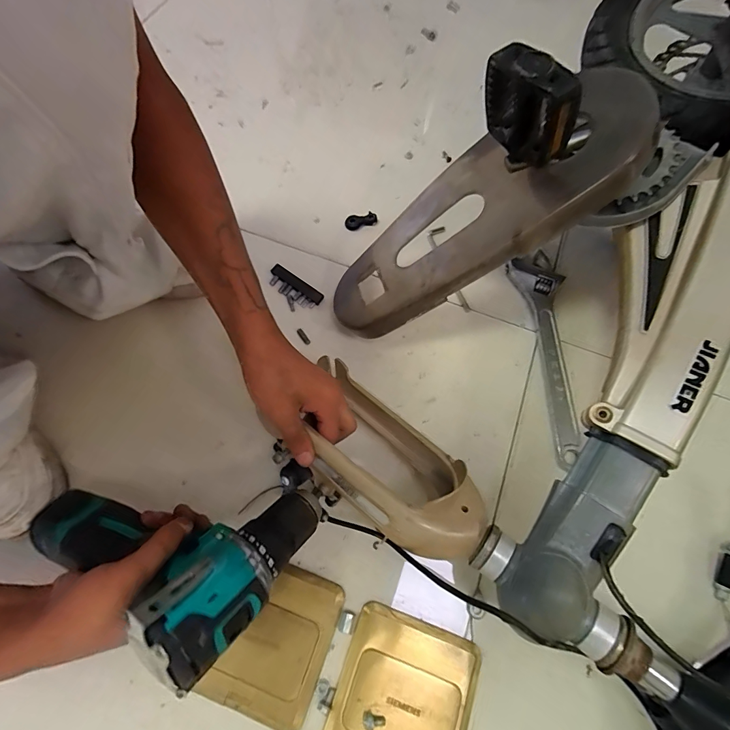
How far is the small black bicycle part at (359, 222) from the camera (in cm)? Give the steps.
Opposite edges: (344, 225), (377, 217)
Actual size parallel to the image plane ≈ 4.8 cm
Apparent size = √((377 − 344)² + (225 − 217)²) = 34 px
Focal length ≈ 390 px
Distance from the camera = focal length × actual size ÷ apparent size = 390 × 4.8 ÷ 34 = 55.1 cm
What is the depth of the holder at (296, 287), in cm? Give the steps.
Opposite edges: (270, 270), (320, 303)
Actual size parallel to the image plane ≈ 7.7 cm
Apparent size = √((320 − 270)² + (303 − 270)²) = 60 px
Distance from the camera = focal length × actual size ÷ apparent size = 390 × 7.7 ÷ 60 = 50.0 cm
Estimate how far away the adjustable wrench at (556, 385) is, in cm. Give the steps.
Opposite edges: (520, 258), (574, 462)
Actual size parallel to the image plane ≈ 26.1 cm
Apparent size = √((574 − 520)² + (462 − 258)²) = 211 px
Distance from the camera = focal length × actual size ÷ apparent size = 390 × 26.1 ÷ 211 = 48.2 cm
